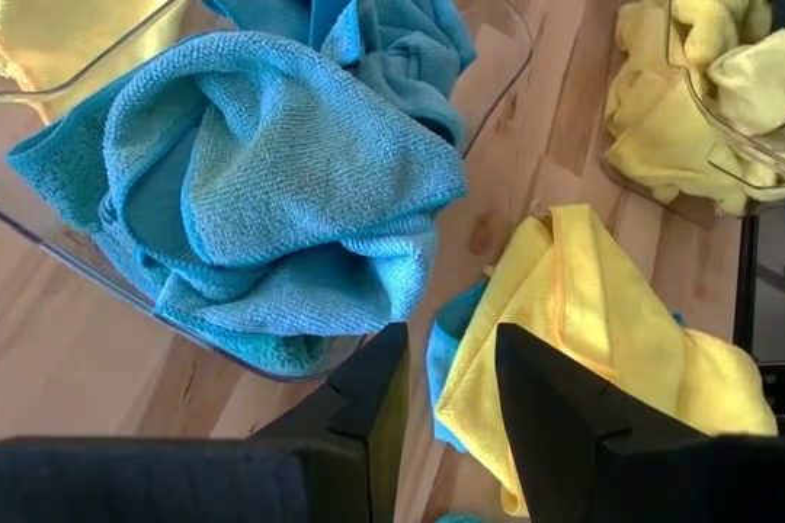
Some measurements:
The teal towel near 255,186 - right of the hand or not? no
how far to the yellow cloth near 765,73 from the fingertips
[millimetres] No need to be exact. 372 mm
What forward advance puts the fingertips level with the teal towel near 255,186? [millimetres] No need to be exact. 77 mm
